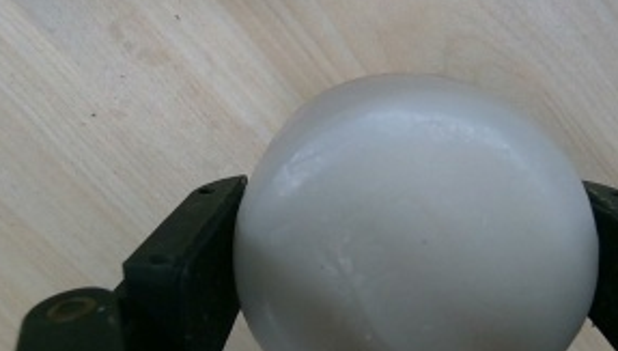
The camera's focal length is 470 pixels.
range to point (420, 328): 0.075 metres.
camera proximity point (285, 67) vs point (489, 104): Point (489, 104).
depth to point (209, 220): 0.081 metres.
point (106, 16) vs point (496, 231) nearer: Point (496, 231).
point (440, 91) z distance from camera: 0.076 metres.
